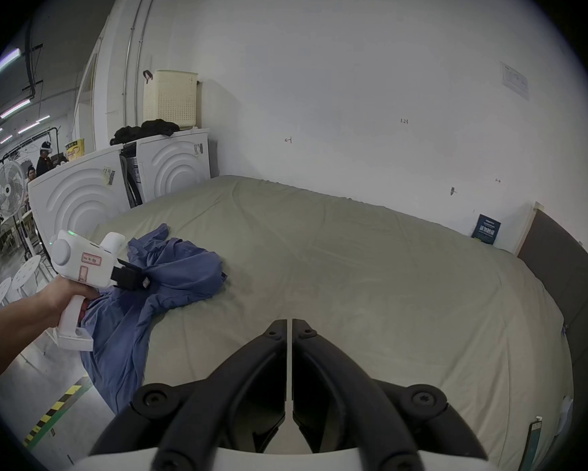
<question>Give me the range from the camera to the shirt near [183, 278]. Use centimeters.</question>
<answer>Close to 34 centimeters.</answer>
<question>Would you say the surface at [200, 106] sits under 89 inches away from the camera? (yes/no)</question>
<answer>Yes.</answer>
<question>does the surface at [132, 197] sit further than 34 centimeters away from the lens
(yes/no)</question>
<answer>Yes.</answer>
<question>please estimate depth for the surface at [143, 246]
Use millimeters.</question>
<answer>Somewhere near 467 millimeters.</answer>
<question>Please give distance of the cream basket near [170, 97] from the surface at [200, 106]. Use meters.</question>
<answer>The distance is about 0.33 meters.</answer>
